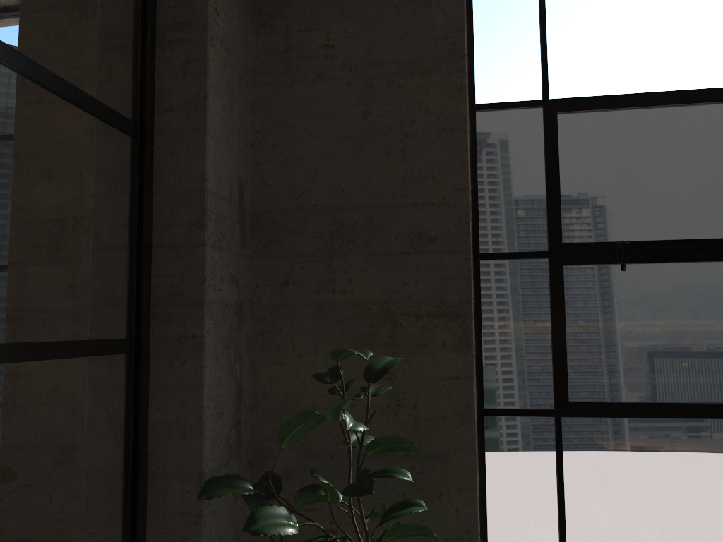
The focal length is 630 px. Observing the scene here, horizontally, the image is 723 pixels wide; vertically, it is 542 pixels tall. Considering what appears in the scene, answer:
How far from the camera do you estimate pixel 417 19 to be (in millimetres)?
2613

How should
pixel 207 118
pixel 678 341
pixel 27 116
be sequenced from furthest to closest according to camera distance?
pixel 678 341 > pixel 207 118 > pixel 27 116

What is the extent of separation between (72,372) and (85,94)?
0.84m

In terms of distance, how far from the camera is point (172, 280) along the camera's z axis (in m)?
2.22

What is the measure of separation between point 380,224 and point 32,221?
4.29 ft

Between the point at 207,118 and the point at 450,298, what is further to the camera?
the point at 450,298

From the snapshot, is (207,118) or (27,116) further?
(207,118)

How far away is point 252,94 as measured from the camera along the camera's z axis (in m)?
2.71

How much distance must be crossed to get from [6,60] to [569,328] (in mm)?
2080

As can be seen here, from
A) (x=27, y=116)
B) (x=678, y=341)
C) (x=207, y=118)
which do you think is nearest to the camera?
(x=27, y=116)

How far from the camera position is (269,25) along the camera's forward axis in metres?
2.72

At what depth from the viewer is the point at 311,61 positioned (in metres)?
2.67

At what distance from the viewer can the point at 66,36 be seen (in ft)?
6.05

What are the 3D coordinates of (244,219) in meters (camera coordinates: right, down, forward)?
(-0.49, -0.21, 2.60)

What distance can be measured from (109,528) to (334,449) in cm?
87

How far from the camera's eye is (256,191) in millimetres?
2665

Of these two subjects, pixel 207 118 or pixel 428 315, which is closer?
pixel 207 118

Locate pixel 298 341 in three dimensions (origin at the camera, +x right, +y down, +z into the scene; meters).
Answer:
(-0.26, 0.29, 2.58)

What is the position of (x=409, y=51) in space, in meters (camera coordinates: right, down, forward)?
(0.20, -0.91, 2.61)

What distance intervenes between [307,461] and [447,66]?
171cm

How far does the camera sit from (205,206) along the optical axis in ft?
7.31

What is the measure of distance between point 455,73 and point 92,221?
59.7 inches

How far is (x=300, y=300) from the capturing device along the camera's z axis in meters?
2.59
